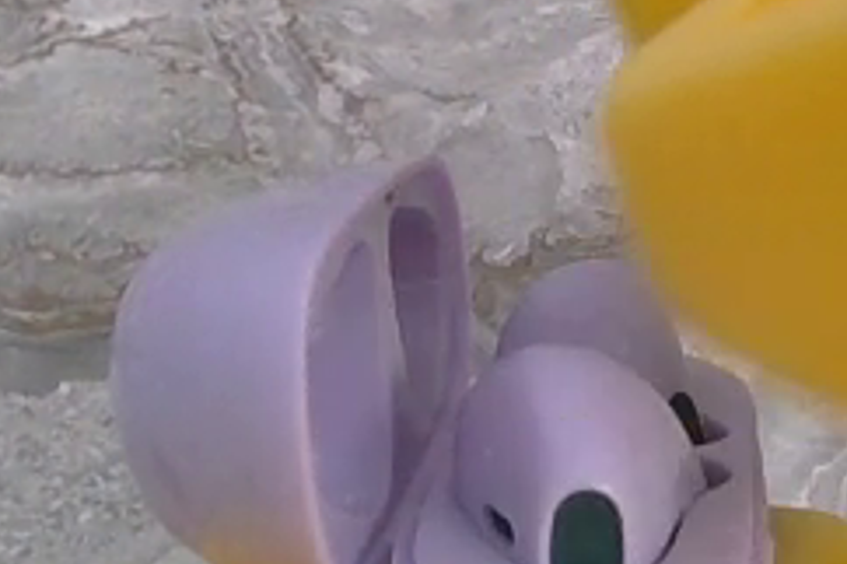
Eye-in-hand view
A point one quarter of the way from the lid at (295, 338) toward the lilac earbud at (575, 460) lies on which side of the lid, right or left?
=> Right
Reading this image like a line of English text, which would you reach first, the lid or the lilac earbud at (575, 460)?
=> The lid
